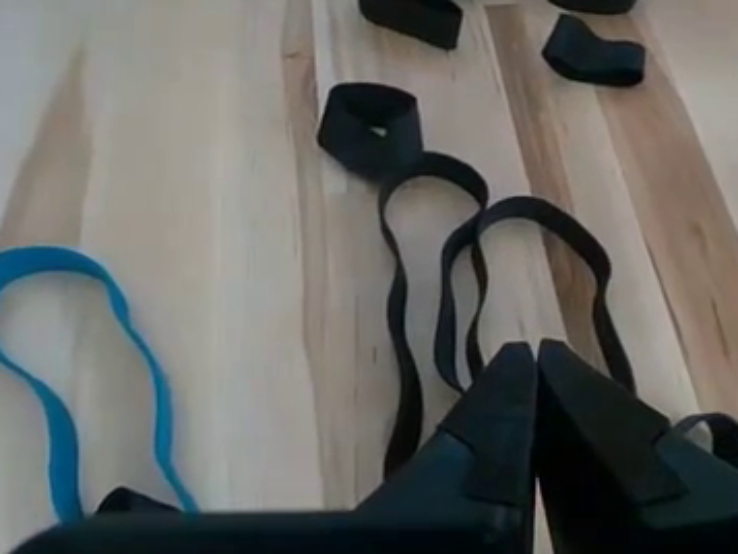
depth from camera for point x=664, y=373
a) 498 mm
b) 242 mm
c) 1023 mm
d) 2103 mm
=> b
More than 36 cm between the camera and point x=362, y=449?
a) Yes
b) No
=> b
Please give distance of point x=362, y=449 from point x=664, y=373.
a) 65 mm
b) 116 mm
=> b
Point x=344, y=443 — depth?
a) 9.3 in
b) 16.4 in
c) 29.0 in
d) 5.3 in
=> a
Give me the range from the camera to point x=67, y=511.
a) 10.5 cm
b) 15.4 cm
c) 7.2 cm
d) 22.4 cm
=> d
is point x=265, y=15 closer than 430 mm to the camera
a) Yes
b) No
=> a
